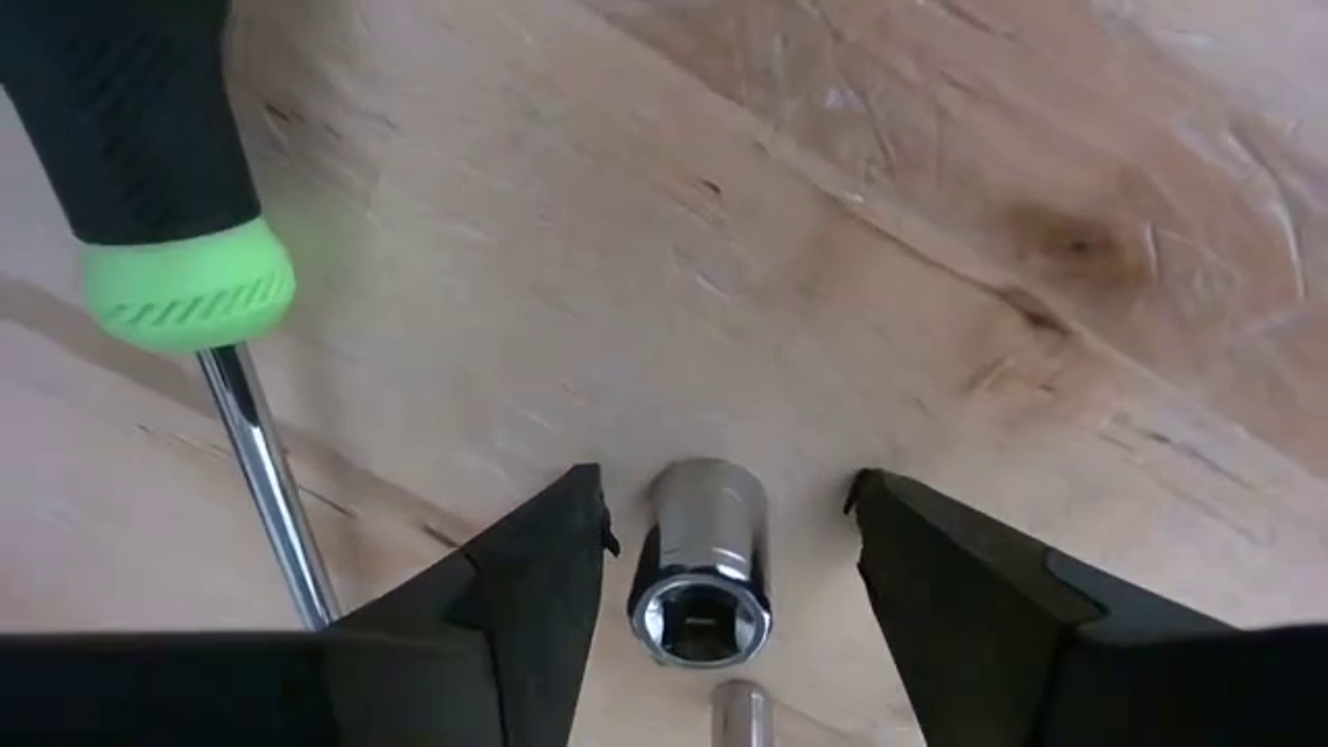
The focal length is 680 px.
<question>How much does the upright chrome socket measure along its longest side? Roughly is fine. Answer in a sentence.</question>
<answer>At its longest, the upright chrome socket measures roughly 3 centimeters.</answer>
<question>I'm about to grab the upright chrome socket. How wide is it? Roughly is fine. Tell me briefly.</question>
<answer>The upright chrome socket measures 2 centimeters across.</answer>
<question>How much distance lies between the green-black screwdriver at pixel x=146, y=167 and the upright chrome socket at pixel x=700, y=565, point to point? Roughly is fine. Answer in a sentence.</question>
<answer>Between the green-black screwdriver and the upright chrome socket, the distance is 8 centimeters.</answer>
<question>How far away from the viewer does the green-black screwdriver sit? Roughly is fine. Tell me briefly.</question>
<answer>The scene depth at the green-black screwdriver is 7 centimeters.</answer>
